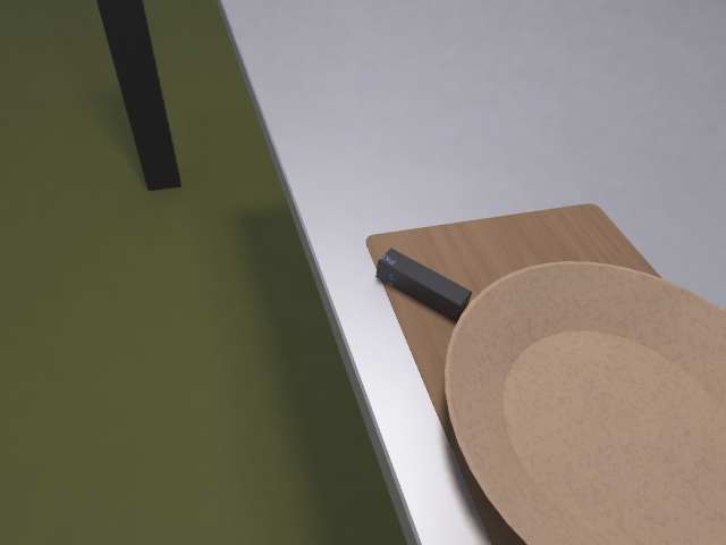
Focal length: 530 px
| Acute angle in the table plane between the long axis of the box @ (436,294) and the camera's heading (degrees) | 60 |
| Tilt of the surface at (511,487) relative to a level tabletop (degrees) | 35 |
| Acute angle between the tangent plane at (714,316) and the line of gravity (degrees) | 54 |
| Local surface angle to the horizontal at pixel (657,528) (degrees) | 0 |
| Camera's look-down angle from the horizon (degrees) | 47 |
